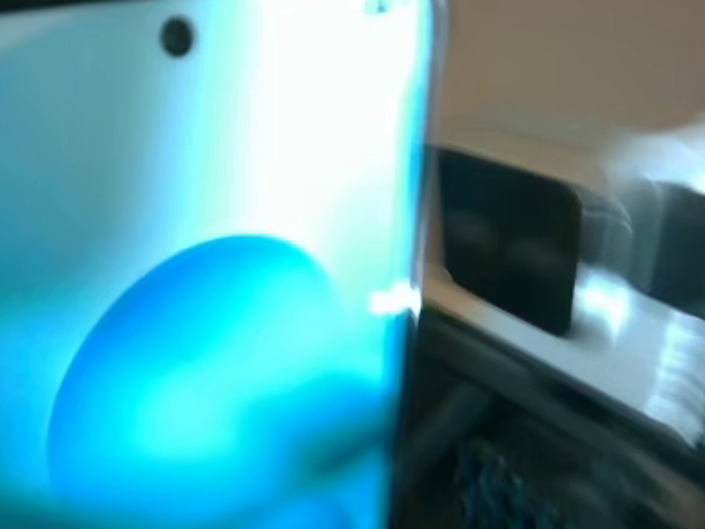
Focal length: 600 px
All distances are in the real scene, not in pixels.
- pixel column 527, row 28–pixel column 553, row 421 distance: 0.62 metres
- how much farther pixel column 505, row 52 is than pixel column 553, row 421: 0.55 metres
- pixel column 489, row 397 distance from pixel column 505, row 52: 0.62 metres
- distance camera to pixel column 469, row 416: 0.13 metres
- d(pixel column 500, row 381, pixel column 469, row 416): 0.01 metres
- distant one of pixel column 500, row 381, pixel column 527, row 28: pixel column 527, row 28
